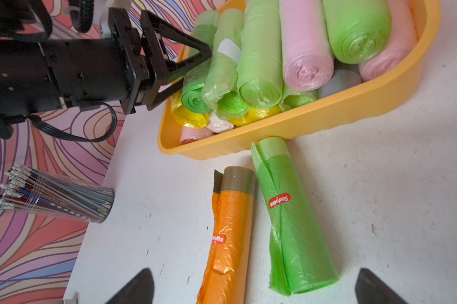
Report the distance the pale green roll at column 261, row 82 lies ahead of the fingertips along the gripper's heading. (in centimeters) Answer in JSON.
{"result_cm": 16.6}
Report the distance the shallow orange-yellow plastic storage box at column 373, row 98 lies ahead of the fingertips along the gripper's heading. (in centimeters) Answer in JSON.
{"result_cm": 11.6}
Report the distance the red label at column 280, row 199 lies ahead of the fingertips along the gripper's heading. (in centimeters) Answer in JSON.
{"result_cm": 11.3}
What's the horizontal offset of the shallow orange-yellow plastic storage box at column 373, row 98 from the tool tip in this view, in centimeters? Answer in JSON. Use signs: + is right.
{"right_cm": 9.6}
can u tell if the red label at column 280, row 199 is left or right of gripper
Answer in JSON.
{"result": "right"}
